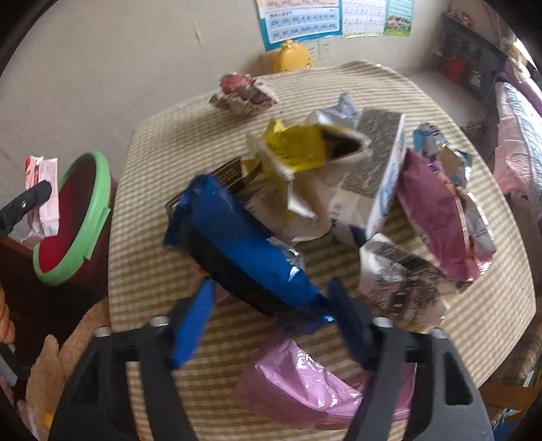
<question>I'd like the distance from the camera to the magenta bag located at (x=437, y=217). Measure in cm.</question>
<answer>Roughly 12.4 cm</answer>
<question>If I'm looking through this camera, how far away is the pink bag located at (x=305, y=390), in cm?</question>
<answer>Roughly 9.6 cm</answer>
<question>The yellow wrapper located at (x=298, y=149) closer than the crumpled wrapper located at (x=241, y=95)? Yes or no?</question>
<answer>Yes</answer>
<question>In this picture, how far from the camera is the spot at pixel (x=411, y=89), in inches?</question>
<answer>Roughly 9.8 in</answer>
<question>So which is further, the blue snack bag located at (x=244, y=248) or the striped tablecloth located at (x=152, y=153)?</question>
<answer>The striped tablecloth</answer>
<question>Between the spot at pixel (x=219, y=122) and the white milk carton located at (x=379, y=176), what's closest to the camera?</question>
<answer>The white milk carton located at (x=379, y=176)</answer>
